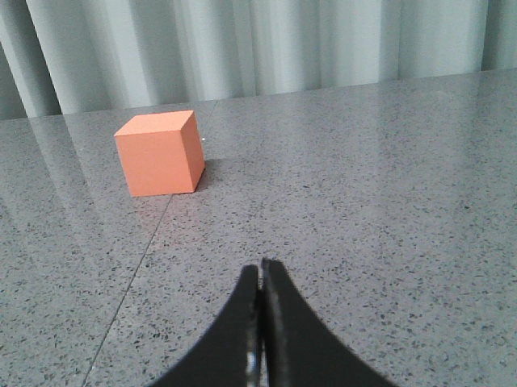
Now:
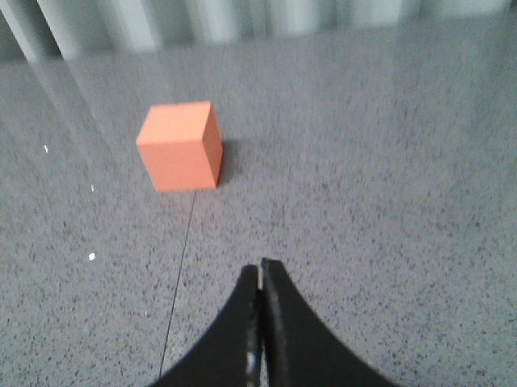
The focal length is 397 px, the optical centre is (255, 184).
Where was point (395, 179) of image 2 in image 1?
[378, 179]
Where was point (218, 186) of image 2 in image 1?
[196, 191]
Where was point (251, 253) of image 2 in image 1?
[224, 238]
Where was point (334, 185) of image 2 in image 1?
[316, 185]
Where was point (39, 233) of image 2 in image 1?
[0, 231]
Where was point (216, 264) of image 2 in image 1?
[184, 249]
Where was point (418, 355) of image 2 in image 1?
[409, 317]
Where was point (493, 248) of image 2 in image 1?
[485, 225]
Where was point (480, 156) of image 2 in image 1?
[463, 160]
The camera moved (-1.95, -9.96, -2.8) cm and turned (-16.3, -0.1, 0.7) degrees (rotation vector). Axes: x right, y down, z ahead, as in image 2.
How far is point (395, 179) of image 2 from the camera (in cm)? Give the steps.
Match in image 1: (378, 179)
Lens distortion: small
With the camera's turn undone = (378, 179) rotated by (16.3, 0.1, -0.7) degrees = (384, 61)
Disparity in y = 61 - 179 = -118 px
Pixels from centre = 61 - 184 = -123 px
Depth = (focal length * move down - pixels from centre * move ahead) / disparity = (397 * (-9.96) - (-123) * (-2.8)) / (-118) = (-3954.12 - 344.4) / (-118) = -4298.52 / (-118) = 36.4 cm
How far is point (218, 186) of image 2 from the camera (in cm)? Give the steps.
Match in image 1: (196, 191)
Lens distortion: small
With the camera's turn undone = (196, 191) rotated by (16.3, 0.1, -0.7) degrees = (194, 76)
Disparity in y = 76 - 186 = -110 px
Pixels from centre = 76 - 184 = -108 px
Depth = (focal length * move down - pixels from centre * move ahead) / disparity = (397 * (-9.96) - (-108) * (-2.8)) / (-110) = (-3954.12 - 302.4) / (-110) = -4256.52 / (-110) = 38.7 cm
